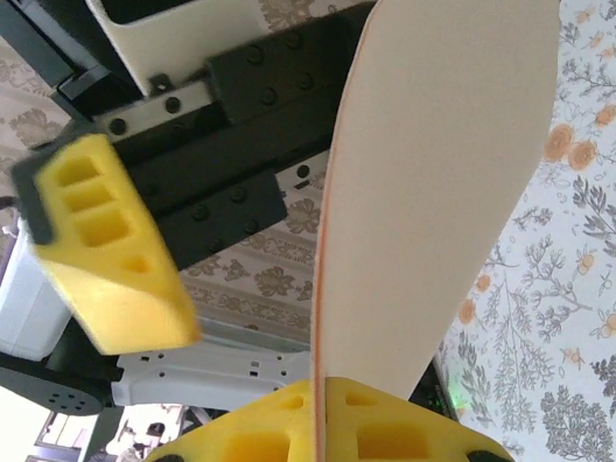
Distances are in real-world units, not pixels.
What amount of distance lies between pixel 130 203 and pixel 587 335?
1.209 feet

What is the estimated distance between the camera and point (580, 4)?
1.556 feet

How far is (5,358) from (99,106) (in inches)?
10.47

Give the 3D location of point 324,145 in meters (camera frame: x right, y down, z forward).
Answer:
(0.007, -0.036, 0.193)

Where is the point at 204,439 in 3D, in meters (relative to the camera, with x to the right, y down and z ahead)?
(-0.015, 0.031, 0.068)

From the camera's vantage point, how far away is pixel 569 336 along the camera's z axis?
0.368 meters

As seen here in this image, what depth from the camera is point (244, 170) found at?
0.175m

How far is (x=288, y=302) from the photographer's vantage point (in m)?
0.831

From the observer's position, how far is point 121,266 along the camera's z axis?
3.88 inches

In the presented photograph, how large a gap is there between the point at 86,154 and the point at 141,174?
3.7 cm

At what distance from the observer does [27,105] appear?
0.626 metres

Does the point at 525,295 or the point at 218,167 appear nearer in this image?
the point at 218,167

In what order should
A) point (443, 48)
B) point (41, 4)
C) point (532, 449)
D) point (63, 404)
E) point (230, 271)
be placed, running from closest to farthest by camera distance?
point (443, 48)
point (41, 4)
point (532, 449)
point (63, 404)
point (230, 271)

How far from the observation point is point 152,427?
3.573 metres

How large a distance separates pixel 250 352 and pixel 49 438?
3.274 metres

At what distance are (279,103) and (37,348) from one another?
333 mm

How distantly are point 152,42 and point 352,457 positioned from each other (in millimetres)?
142

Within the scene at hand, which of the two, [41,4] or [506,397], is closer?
[41,4]

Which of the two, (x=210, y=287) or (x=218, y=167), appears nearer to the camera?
(x=218, y=167)

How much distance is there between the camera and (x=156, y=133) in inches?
6.43

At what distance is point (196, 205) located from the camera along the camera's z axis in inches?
6.64

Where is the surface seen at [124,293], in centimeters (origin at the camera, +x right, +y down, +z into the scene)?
(-3.9, 1.3, 9.7)

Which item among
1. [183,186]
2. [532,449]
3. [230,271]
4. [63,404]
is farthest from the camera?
[230,271]
